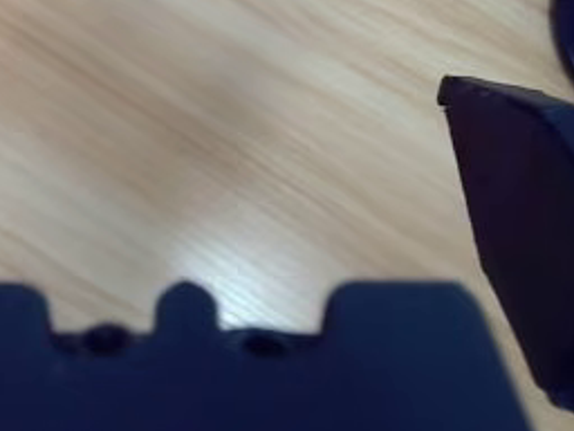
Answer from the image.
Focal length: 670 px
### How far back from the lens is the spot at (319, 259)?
Approximately 29.3 centimeters

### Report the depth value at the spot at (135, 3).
Approximately 27.4 centimeters

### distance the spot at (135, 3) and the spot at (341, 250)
Approximately 13.9 centimeters

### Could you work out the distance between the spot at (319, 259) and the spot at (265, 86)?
Approximately 7.7 centimeters

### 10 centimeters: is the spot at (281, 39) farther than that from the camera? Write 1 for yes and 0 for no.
1

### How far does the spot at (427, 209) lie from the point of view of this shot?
Approximately 30.2 centimeters

